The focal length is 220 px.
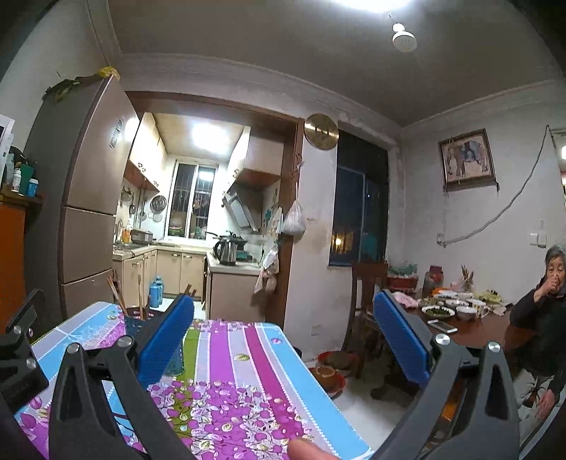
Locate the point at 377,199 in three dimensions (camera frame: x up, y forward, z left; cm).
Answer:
(38.8, 222.8, -103.5)

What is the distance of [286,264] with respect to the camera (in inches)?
66.95

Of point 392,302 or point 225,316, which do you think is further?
point 225,316

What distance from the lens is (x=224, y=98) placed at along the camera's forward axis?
1.481m

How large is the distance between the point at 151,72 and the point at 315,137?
1.635m

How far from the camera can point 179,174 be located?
3.412 meters

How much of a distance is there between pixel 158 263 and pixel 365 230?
9.326 feet

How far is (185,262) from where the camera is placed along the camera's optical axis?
296.9 cm

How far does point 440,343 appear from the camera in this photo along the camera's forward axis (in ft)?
0.204

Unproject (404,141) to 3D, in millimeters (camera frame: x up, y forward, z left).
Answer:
(1148, 2203, -1486)

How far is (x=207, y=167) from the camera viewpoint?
361.8cm

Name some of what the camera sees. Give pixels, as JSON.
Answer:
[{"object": "dining table", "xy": [471, 329]}, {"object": "seated person", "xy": [545, 318]}]

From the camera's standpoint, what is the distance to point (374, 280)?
1953 millimetres

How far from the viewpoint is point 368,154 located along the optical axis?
217.4 cm

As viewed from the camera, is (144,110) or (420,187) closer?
(144,110)

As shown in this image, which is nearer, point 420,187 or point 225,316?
point 225,316

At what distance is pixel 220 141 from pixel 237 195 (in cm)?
96.7

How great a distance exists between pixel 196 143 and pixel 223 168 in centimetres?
89.5
